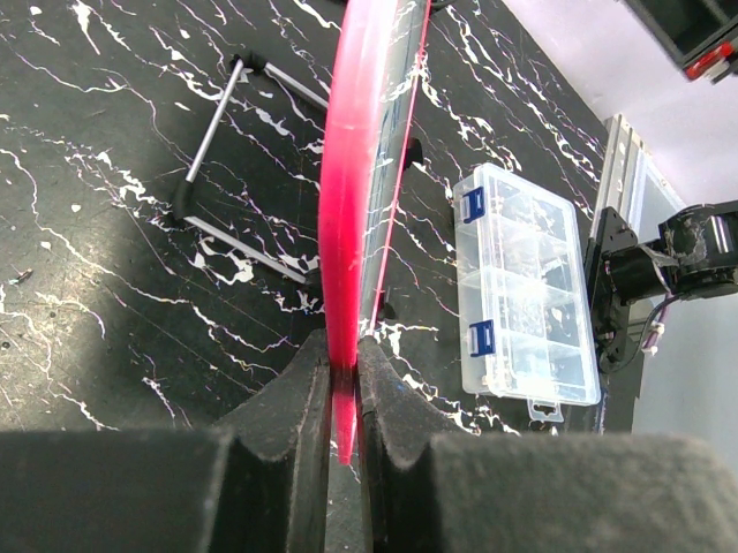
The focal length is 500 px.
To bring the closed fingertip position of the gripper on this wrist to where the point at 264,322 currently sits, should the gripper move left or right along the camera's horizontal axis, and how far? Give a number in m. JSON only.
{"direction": "left", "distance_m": 0.060}

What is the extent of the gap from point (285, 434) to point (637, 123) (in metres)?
0.829

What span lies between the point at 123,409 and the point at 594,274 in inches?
19.71

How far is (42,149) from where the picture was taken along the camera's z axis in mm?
268

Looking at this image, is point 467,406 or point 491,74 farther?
point 491,74

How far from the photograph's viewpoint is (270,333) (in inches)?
12.64

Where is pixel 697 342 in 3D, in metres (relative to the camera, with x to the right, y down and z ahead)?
(0.460, 0.093, 0.708)

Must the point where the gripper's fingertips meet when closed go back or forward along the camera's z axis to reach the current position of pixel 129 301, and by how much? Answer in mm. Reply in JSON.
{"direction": "forward", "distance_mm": 125}

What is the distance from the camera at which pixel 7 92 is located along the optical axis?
0.869 feet

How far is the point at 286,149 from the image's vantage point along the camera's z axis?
14.56 inches

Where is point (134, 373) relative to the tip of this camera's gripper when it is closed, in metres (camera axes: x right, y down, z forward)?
(-0.120, 0.034, 0.116)

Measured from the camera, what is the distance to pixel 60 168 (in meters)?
0.271

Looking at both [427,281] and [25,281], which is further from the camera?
[427,281]

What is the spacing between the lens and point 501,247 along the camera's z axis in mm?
425

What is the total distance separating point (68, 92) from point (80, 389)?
173mm

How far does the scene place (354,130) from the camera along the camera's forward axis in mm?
67

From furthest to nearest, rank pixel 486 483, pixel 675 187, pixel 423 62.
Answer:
pixel 675 187, pixel 423 62, pixel 486 483

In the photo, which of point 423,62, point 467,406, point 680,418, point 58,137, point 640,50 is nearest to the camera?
point 58,137

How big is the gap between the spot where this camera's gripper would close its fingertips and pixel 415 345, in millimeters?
250

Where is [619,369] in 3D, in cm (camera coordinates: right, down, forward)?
(27.9, 10.4, 56.1)

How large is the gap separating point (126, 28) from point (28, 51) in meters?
0.064

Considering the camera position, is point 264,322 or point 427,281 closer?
point 264,322

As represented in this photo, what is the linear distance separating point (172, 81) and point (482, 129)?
1.066 ft

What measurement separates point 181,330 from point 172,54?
190 millimetres

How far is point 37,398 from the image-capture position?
0.236m

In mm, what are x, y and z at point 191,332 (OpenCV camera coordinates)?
(-105, 33, 290)

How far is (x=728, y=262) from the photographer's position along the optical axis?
475 mm
